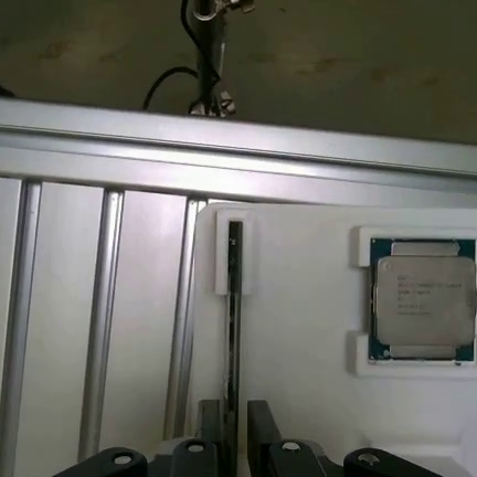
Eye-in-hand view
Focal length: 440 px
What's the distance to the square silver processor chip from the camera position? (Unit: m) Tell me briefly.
Maybe 0.180 m.
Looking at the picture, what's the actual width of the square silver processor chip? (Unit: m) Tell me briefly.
roughly 0.041 m
